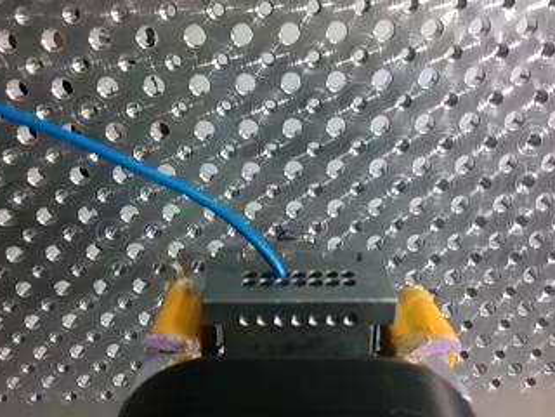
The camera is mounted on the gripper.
Operator: From the camera's point of view, is the point at (457, 174) or the point at (85, 393) farther away?
Robot: the point at (85, 393)
Operator: From the camera's point of view, is the perforated table at (484, 131) or the black connector at (295, 301) farther away?
Robot: the perforated table
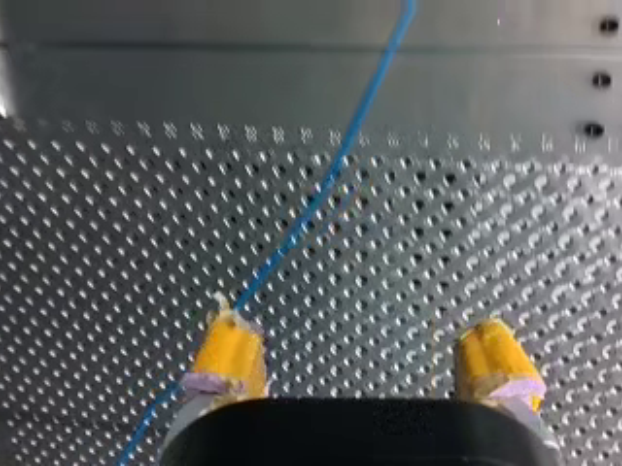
Operator: From the camera's point of view, is the point at (611, 65) or the point at (587, 406) farther away?
Robot: the point at (587, 406)
